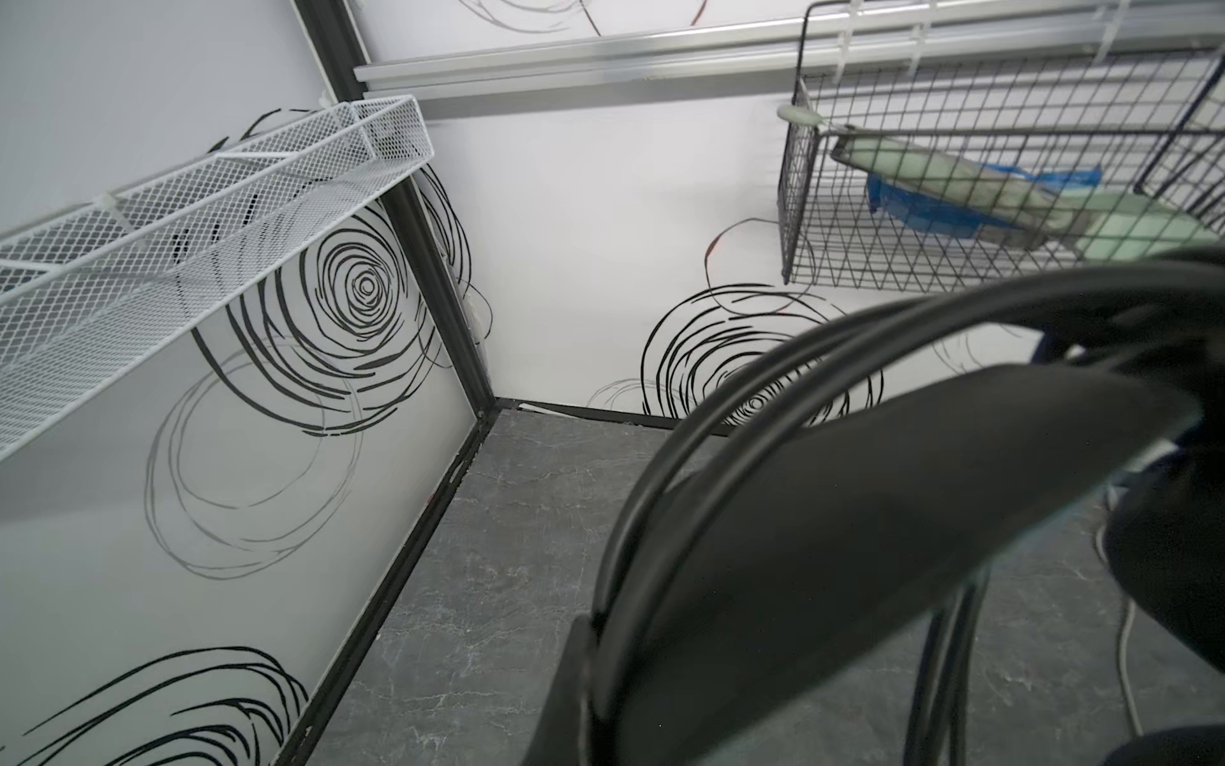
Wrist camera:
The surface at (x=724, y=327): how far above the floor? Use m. 0.127
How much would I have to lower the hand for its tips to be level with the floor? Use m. 0.363
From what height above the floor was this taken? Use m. 0.464
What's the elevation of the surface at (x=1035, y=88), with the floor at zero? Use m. 0.369
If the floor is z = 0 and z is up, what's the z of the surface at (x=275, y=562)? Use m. 0.099
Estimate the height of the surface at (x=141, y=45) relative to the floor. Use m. 0.461
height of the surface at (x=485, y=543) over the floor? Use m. 0.000
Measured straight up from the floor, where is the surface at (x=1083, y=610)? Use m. 0.000
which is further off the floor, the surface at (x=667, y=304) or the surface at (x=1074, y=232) surface at (x=1074, y=232)
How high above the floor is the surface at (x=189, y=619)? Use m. 0.132
